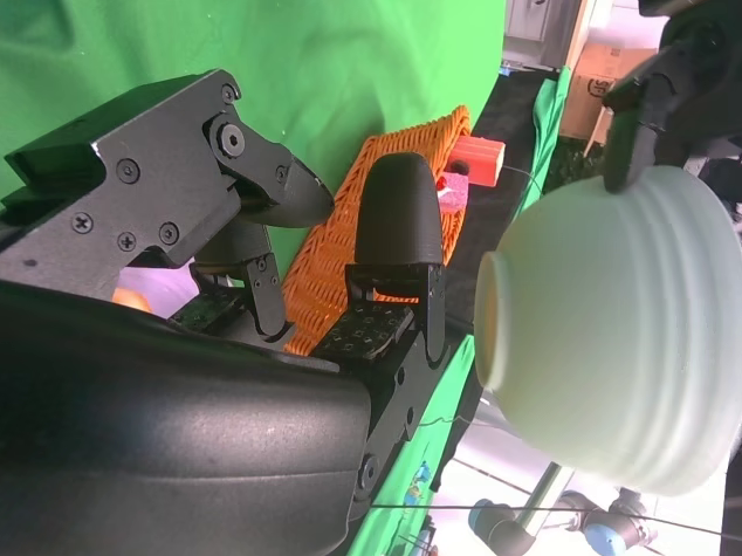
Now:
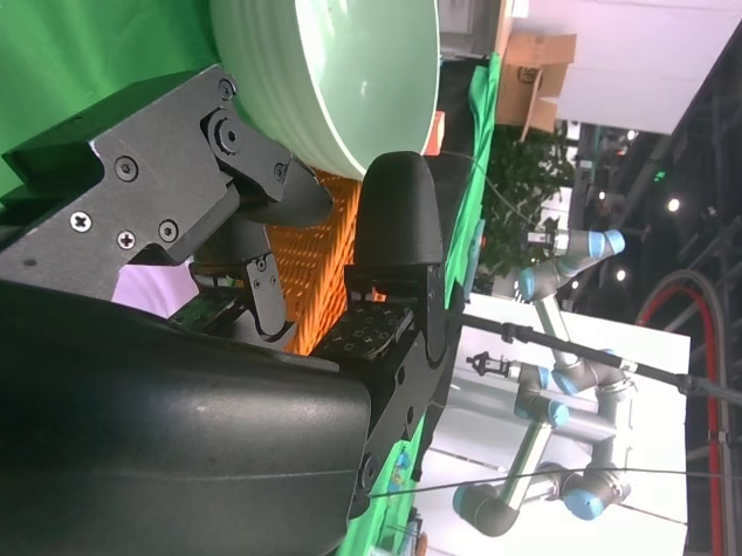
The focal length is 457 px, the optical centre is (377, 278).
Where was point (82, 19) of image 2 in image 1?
[154, 54]
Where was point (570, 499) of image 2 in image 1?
[591, 533]
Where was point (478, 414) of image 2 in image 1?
[505, 432]
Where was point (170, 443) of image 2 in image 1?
on the gripper
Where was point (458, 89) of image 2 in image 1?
[522, 101]
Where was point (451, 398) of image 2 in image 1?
[479, 413]
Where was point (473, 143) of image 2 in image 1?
[532, 158]
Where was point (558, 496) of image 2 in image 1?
[579, 528]
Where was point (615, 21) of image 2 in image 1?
hidden
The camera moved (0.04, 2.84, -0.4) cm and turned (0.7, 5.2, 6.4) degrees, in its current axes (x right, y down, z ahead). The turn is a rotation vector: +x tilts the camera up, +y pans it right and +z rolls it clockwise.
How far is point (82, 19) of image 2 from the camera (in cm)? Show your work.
In image 1: (154, 54)
Lens distortion: small
Without the rotation = (154, 54) rotated by (-0.7, -5.2, -6.4) degrees = (77, 79)
Parallax in y = 79 - 19 = 60 px
Pixels from centre = 79 - 278 = -199 px
Depth = (focal length * move down - pixels from centre * move ahead) / parallax = (457 * 2.84 - (-199) * (-0.4)) / 60 = (1297.88 - 79.6) / 60 = 1218.28 / 60 = 20.3 cm
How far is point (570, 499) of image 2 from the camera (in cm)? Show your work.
In image 1: (591, 533)
Lens distortion: small
Without the rotation = (591, 533) rotated by (-0.7, -5.2, -6.4) degrees = (570, 508)
Parallax in y = 508 - 499 = 9 px, too small to triangulate
Estimated depth ~ 148.1 cm
